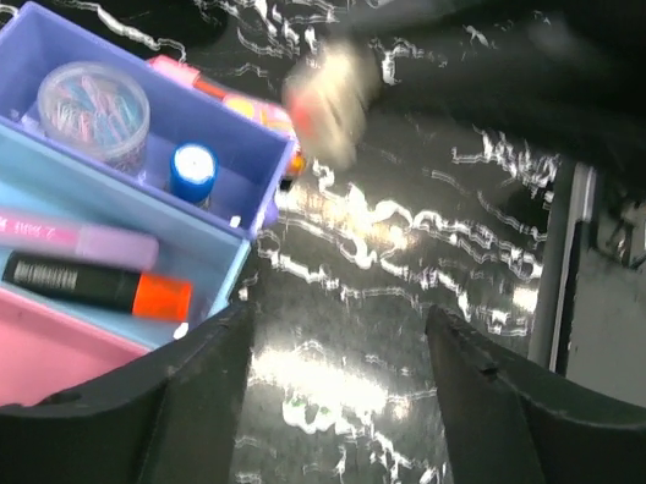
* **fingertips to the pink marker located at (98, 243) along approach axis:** 11.1cm
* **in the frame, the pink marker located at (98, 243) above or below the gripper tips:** above
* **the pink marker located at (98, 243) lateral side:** left
